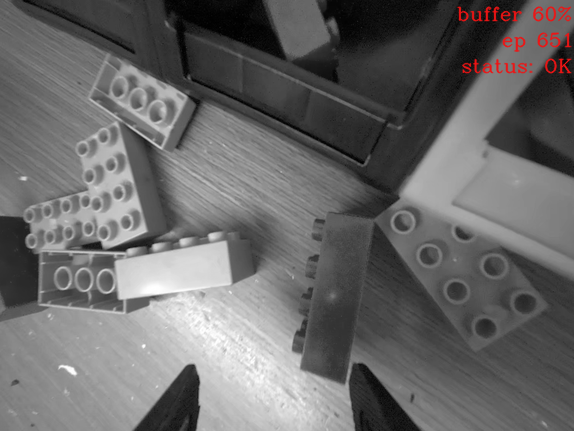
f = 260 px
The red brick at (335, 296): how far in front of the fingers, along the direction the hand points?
~19 millimeters
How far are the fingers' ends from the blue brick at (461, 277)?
~83 millimeters
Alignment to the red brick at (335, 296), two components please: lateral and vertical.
right: 24 millimeters, up: 19 millimeters
